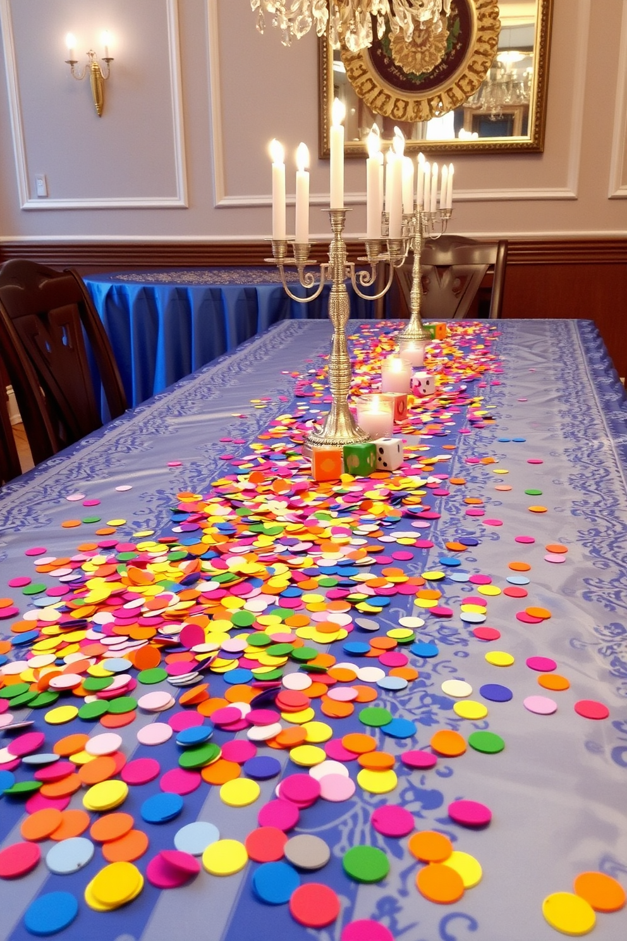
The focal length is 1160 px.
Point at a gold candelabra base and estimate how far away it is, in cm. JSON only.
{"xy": [339, 318], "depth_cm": 229.5}
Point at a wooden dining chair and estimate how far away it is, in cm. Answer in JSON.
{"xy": [453, 277], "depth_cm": 384.0}
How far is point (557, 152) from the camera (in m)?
4.845
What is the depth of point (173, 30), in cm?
499.1
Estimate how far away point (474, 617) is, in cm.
182.6
